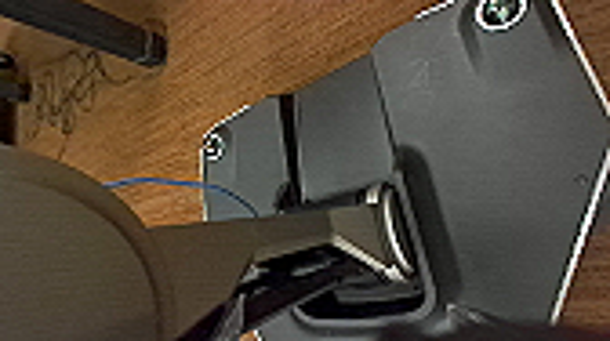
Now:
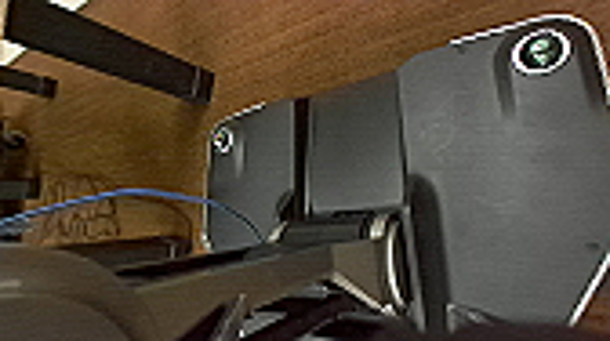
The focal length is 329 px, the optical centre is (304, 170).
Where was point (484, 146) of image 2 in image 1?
[463, 105]
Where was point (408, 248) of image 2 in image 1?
[405, 212]
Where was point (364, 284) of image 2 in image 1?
[367, 246]
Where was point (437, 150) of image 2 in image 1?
[419, 117]
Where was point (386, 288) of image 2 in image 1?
[389, 251]
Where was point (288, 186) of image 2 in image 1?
[283, 179]
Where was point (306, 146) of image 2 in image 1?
[296, 140]
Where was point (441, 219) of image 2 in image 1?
[433, 181]
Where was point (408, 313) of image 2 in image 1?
[415, 276]
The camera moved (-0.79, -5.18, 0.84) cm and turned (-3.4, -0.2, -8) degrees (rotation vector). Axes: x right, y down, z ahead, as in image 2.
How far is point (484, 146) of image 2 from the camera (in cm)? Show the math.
In image 1: (463, 105)
Lens distortion: small
Corrected for the turn = (463, 105) rotated by (3.4, 0.2, 8) degrees = (475, 108)
Shift in y = 108 - 146 = -38 px
Pixels from centre = 108 - 170 = -62 px
Depth = (focal length · move down - pixels from centre · move ahead) / shift = (329 · (-5.18) - (-62) · 0.84) / (-38) = (-1704.22 - (-52.08)) / (-38) = -1652.14 / (-38) = 43.5 cm
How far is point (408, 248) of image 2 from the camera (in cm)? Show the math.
In image 1: (405, 212)
Lens distortion: small
Corrected for the turn = (405, 212) rotated by (3.4, 0.2, 8) degrees = (400, 206)
Shift in y = 206 - 248 = -42 px
Pixels from centre = 206 - 170 = 36 px
Depth = (focal length · move down - pixels from centre · move ahead) / shift = (329 · (-5.18) - 36 · 0.84) / (-42) = (-1704.22 - 30.24) / (-42) = -1734.46 / (-42) = 41.3 cm
